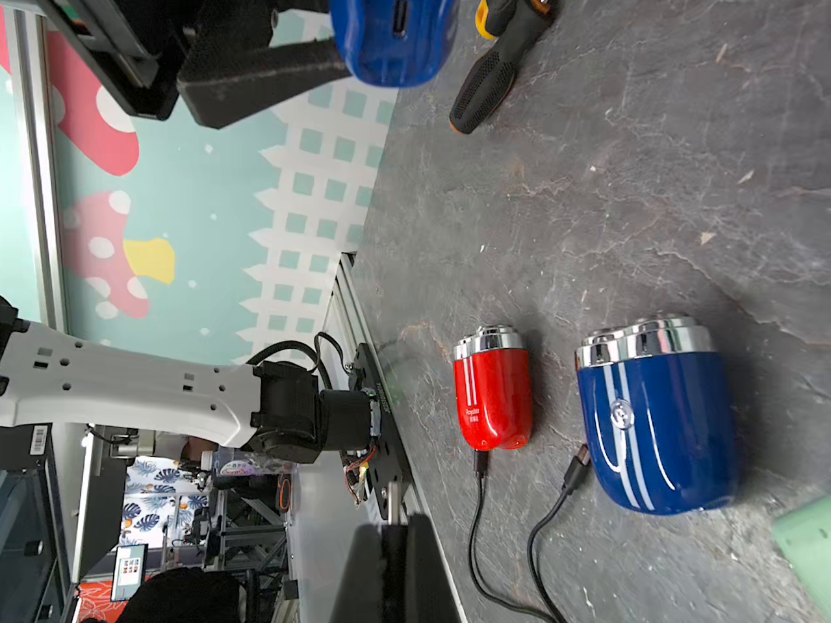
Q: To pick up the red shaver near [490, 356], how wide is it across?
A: 4.7 cm
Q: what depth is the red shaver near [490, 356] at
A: 26.6 cm
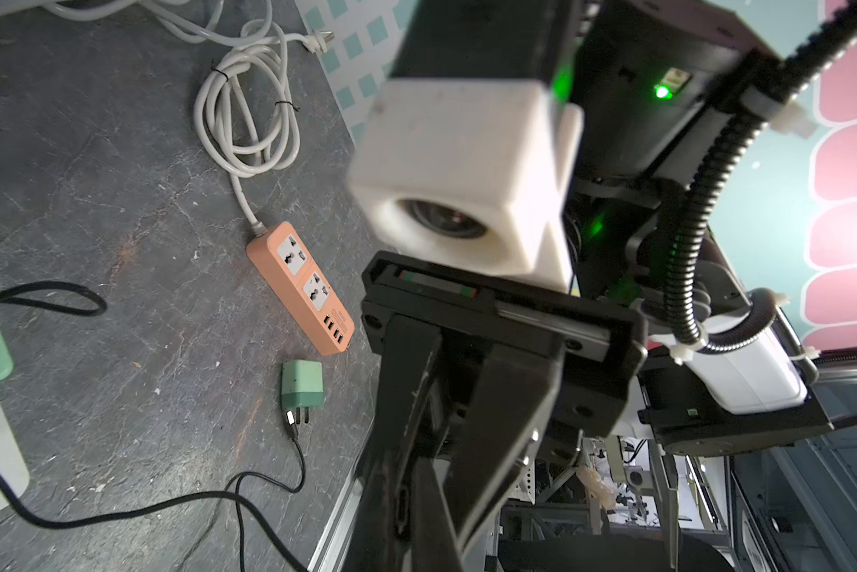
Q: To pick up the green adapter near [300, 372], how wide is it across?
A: 4.3 cm
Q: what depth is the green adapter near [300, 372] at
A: 37.6 cm
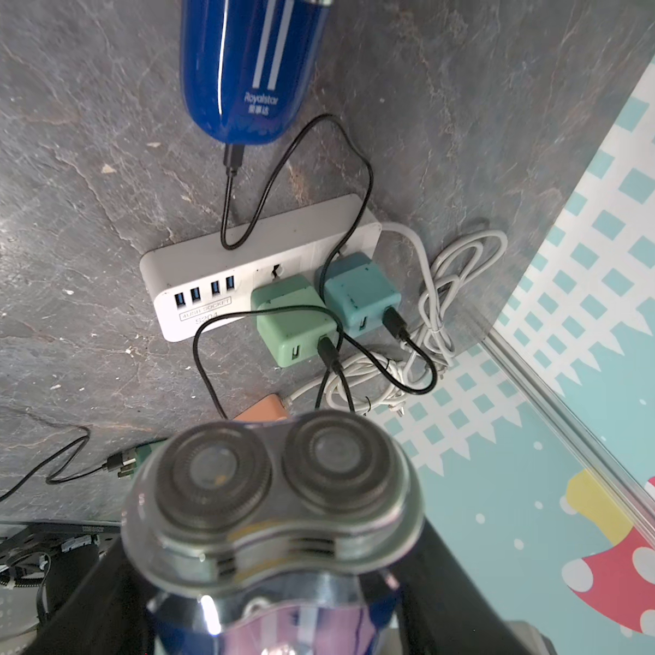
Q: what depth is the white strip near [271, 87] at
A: 14.6 cm
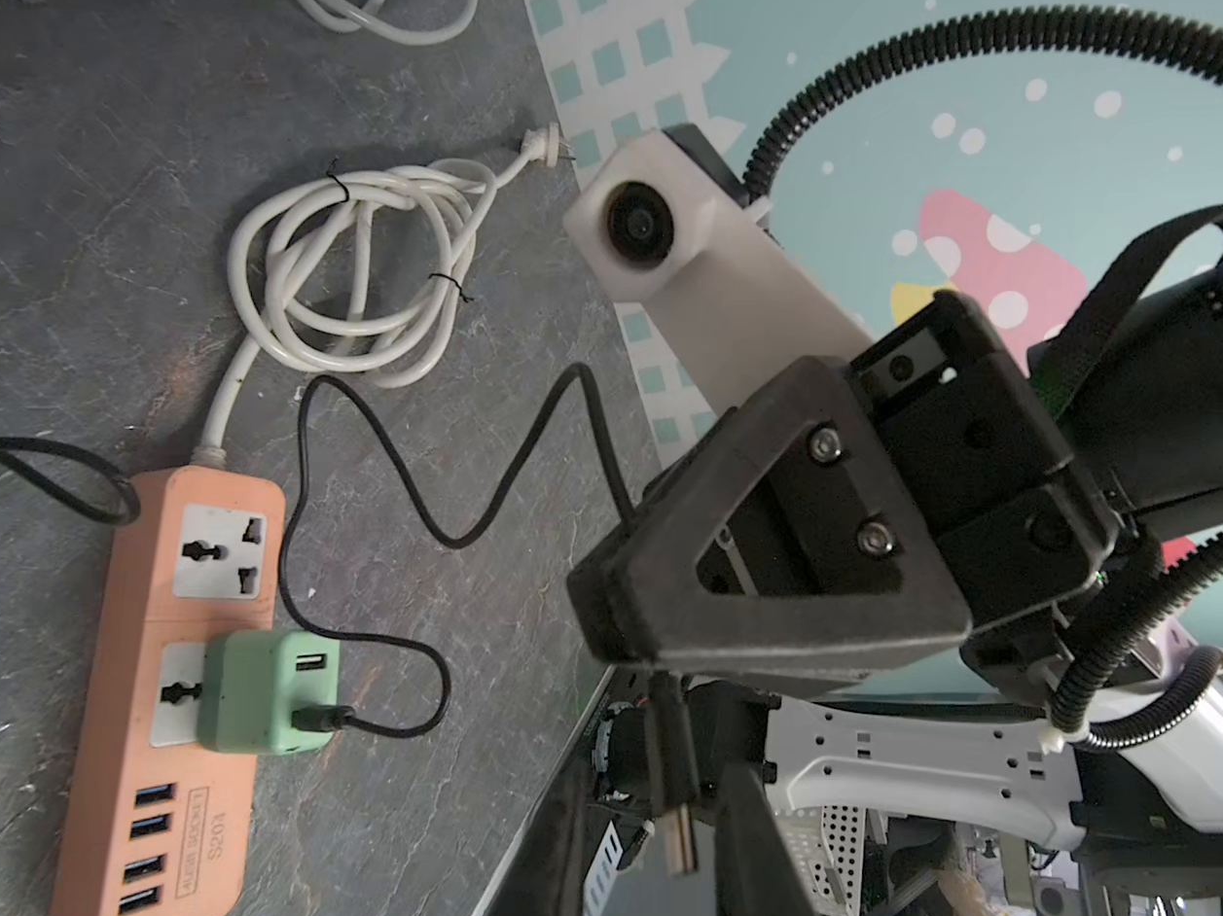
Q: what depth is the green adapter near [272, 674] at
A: 23.3 cm
